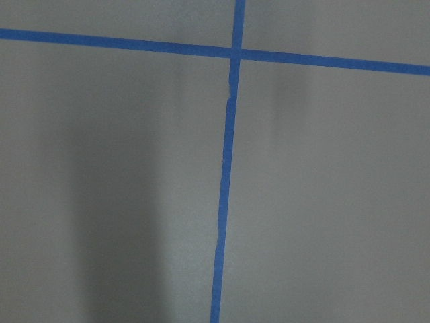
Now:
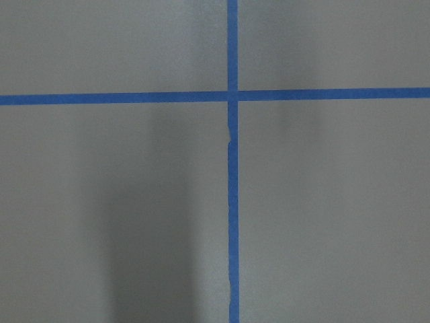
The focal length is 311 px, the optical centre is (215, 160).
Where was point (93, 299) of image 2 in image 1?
[87, 236]
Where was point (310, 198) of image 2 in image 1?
[297, 157]
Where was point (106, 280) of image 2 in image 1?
[101, 219]
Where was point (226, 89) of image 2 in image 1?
[230, 46]
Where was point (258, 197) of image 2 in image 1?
[250, 153]
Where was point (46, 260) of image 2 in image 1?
[42, 197]
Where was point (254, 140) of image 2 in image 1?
[252, 99]
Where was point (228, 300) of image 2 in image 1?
[215, 244]
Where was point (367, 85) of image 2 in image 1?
[361, 57]
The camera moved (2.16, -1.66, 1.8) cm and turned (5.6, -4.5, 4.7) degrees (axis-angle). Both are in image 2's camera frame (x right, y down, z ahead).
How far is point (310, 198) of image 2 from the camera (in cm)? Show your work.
Same point in image 1: (297, 157)
Lens distortion: small
Corrected for the turn = (297, 157) rotated by (-5.6, 4.5, -4.7) degrees = (325, 180)
Shift in y = 180 - 198 = -18 px
Pixels from centre = 180 - 160 = 20 px
Depth = (focal length · move down - pixels from centre · move ahead) / shift = (311 · (-1.66) - 20 · 1.8) / (-18) = (-516.26 - 36) / (-18) = -552.26 / (-18) = 30.7 cm
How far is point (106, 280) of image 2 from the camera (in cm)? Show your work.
Same point in image 1: (101, 219)
Lens distortion: small
Corrected for the turn = (101, 219) rotated by (-5.6, 4.5, -4.7) degrees = (132, 258)
Shift in x = 132 - 106 = 26 px
Pixels from centre = 132 - 215 = -83 px
Depth = (focal length · move right - pixels from centre · move ahead) / shift = (311 · 2.16 - (-83) · 1.8) / 26 = (671.76 - (-149.4)) / 26 = 821.16 / 26 = 31.6 cm
